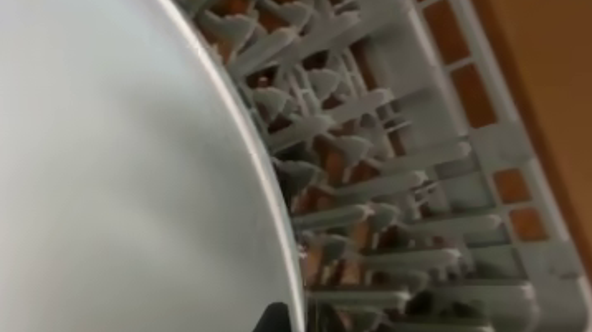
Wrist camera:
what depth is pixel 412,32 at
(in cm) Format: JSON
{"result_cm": 40.4}
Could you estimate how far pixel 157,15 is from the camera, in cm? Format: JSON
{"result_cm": 10.0}
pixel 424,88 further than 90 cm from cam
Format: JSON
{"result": false}
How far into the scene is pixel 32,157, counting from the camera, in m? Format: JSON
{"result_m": 0.121}
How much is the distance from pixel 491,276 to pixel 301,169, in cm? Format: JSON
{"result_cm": 19.1}
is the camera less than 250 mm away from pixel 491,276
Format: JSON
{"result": false}
